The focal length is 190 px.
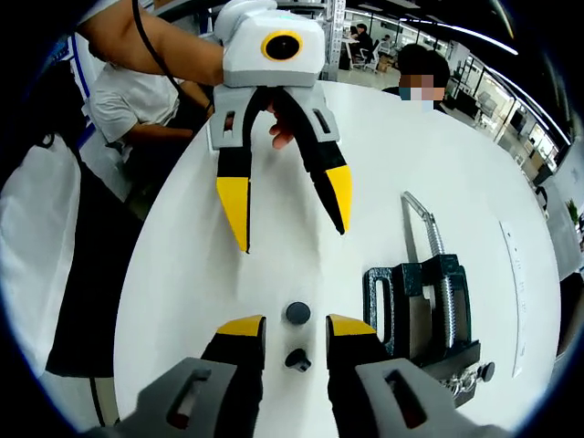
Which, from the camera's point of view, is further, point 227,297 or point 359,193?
point 359,193

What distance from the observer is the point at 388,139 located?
0.281 metres

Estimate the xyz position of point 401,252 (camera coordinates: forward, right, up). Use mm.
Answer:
(177, 109, -28)

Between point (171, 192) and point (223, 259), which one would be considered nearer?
point (223, 259)

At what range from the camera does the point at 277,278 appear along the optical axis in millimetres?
163

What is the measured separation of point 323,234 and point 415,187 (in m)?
0.156

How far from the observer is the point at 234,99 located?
11.9 cm

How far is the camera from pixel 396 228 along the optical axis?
19.1 centimetres

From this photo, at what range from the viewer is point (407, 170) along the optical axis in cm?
24.2

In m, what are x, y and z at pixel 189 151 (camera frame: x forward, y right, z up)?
(0.256, -0.168, 0.118)

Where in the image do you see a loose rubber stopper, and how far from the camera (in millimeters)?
(297,358), 120 millimeters

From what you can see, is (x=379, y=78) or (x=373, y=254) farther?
(x=379, y=78)

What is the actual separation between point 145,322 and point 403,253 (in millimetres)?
275

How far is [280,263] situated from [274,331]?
0.061 meters

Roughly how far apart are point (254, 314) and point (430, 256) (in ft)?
0.623

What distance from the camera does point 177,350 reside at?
122 mm

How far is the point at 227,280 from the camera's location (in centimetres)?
16.0

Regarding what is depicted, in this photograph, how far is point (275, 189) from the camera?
21.4 cm
